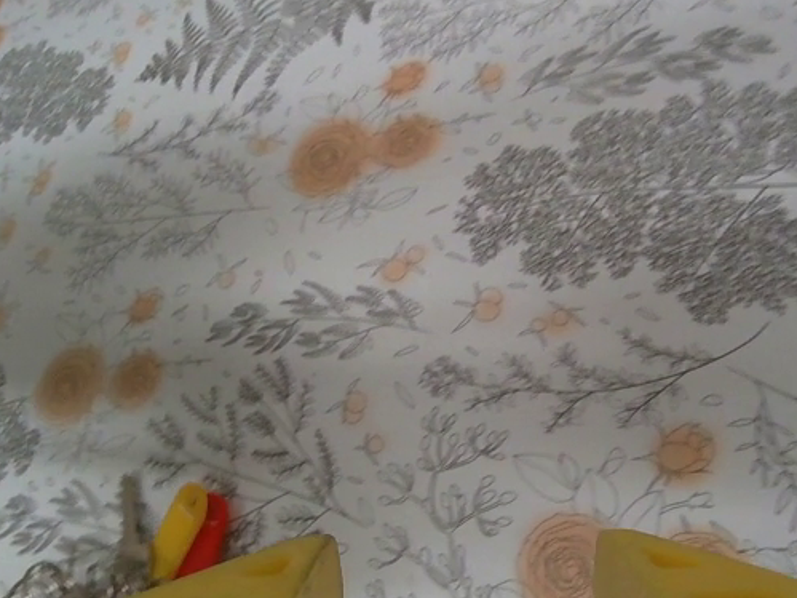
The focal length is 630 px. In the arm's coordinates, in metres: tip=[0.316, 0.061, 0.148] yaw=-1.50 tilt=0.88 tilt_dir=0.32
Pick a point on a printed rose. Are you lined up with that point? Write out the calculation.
Printed rose: at (559, 547)
Spot straight below the gripper: (582, 574)
Offset right in the picture ≈ -0.007 m
Offset up in the picture ≈ 0.010 m
Picture right, in the arm's axes = (cos(yaw), sin(yaw)) = (cos(-1.50), sin(-1.50)) = (0.071, -0.997)
Picture up, in the arm's axes = (-sin(yaw), cos(yaw)) = (0.997, 0.071)
Move = offset right · picture right + offset up · picture up = -0.007 · (0.071, -0.997) + 0.010 · (0.997, 0.071) = (0.009, 0.008) m
Target = tip + move = (0.316, 0.061) + (0.009, 0.008) = (0.325, 0.069) m
Length of the move = √(0.009² + 0.008²) = 0.012 m
Lined up (within 0.02 m)? 0.012 < 0.02, so yes
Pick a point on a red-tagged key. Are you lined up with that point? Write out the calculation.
Red-tagged key: at (205, 554)
Spot straight below the gripper: (582, 574)
Offset right in the picture ≈ -0.150 m
Offset up in the picture ≈ 0.012 m
Picture right, in the arm's axes = (cos(yaw), sin(yaw)) = (cos(-1.50), sin(-1.50)) = (0.071, -0.997)
Picture up, in the arm's axes = (-sin(yaw), cos(yaw)) = (0.997, 0.071)
Move = offset right · picture right + offset up · picture up = -0.150 · (0.071, -0.997) + 0.012 · (0.997, 0.071) = (0.001, 0.150) m
Target = tip + move = (0.316, 0.061) + (0.001, 0.150) = (0.317, 0.211) m
Length of the move = √(0.001² + 0.150²) = 0.150 m
Lined up (within 0.02 m)? 0.150 ≥ 0.02, so no
